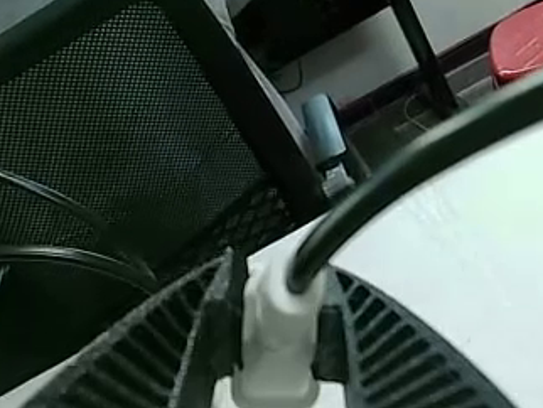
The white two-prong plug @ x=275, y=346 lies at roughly 126 mm from the camera.
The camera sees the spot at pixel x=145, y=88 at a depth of 663 mm.
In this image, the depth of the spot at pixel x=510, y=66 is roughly 1354 mm.
